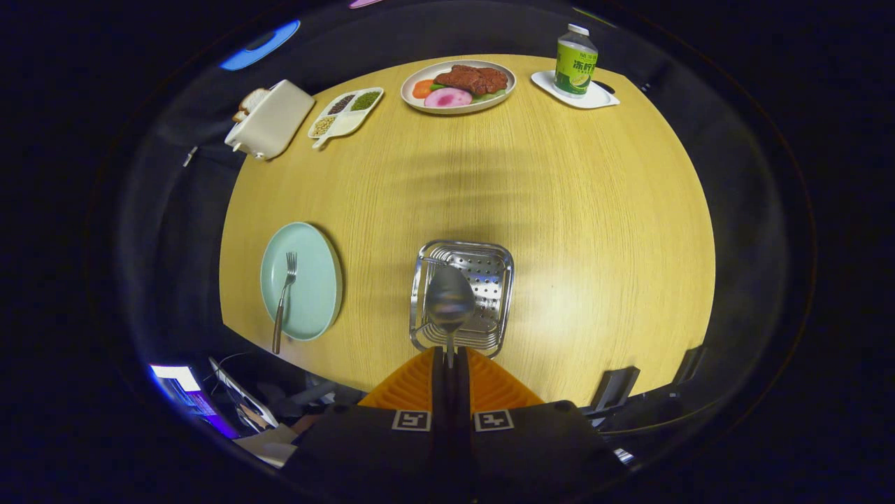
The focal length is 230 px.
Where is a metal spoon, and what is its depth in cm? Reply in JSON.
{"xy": [449, 291], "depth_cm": 14.2}
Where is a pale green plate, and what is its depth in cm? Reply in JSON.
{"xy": [312, 303], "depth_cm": 30.9}
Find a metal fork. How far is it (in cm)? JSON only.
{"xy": [290, 254], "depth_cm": 32.6}
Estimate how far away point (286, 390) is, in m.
0.881
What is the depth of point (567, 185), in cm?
24.9
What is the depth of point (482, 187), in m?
0.272
